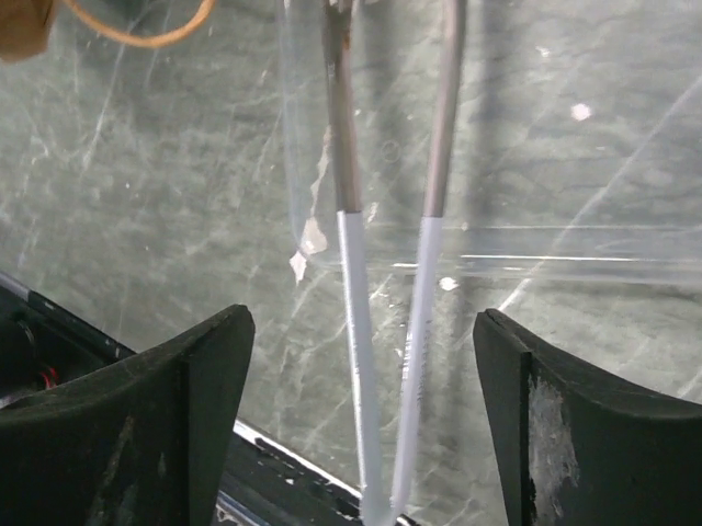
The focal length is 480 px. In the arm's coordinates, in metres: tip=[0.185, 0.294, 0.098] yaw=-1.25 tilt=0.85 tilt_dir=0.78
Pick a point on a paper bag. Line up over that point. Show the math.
Paper bag: pixel (6, 26)
Spot straight below the gripper: (455, 278)
Offset right in the image ≈ -0.211 m
Offset up in the image ≈ 0.124 m
Image right, in the arm's axes = (cos(yaw), sin(yaw)) = (cos(-1.25), sin(-1.25)) = (0.315, -0.949)
Image up, in the arm's axes = (-sin(yaw), cos(yaw)) = (0.949, 0.315)
Move = offset right × image right + offset up × image up = -0.211 × (0.315, -0.949) + 0.124 × (0.949, 0.315) = (0.051, 0.239) m
New position = tip + move = (0.185, 0.294) + (0.051, 0.239) = (0.236, 0.533) m
Length of the move = √(0.051² + 0.239²) = 0.244 m
Lined up before the move (within 0.02 m)? 0.244 ≥ 0.02, so no
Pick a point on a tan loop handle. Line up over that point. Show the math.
Tan loop handle: pixel (158, 43)
Spot straight below the gripper: (455, 278)
Offset right in the image ≈ -0.189 m
Offset up in the image ≈ 0.132 m
Image right, in the arm's axes = (cos(yaw), sin(yaw)) = (cos(-1.25), sin(-1.25)) = (0.315, -0.949)
Image up, in the arm's axes = (-sin(yaw), cos(yaw)) = (0.949, 0.315)
Move = offset right × image right + offset up × image up = -0.189 × (0.315, -0.949) + 0.132 × (0.949, 0.315) = (0.066, 0.221) m
New position = tip + move = (0.185, 0.294) + (0.066, 0.221) = (0.251, 0.515) m
Length of the move = √(0.066² + 0.221²) = 0.231 m
Lined up before the move (within 0.02 m)? 0.231 ≥ 0.02, so no
